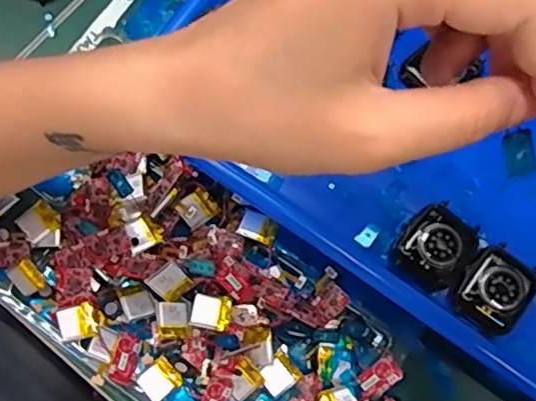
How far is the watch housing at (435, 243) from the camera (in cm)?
33.7
